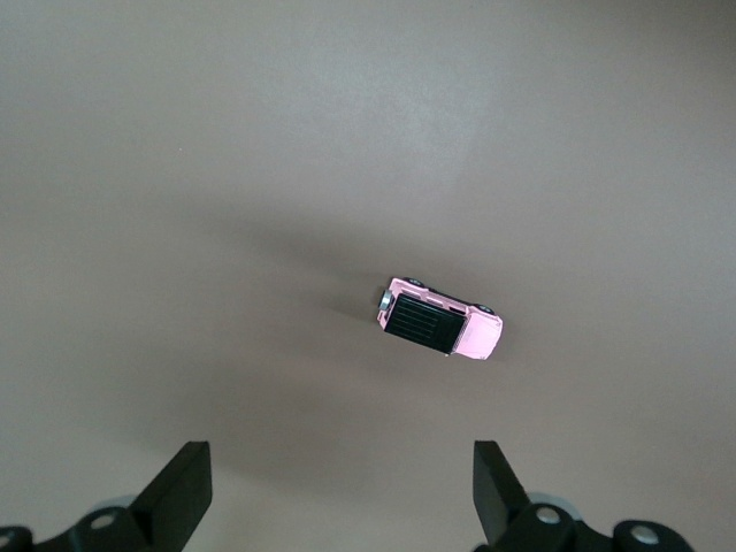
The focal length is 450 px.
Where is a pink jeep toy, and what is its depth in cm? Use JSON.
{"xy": [415, 313], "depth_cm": 42.8}
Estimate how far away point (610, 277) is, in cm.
46.8
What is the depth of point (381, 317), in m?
0.46
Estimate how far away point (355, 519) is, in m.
0.55
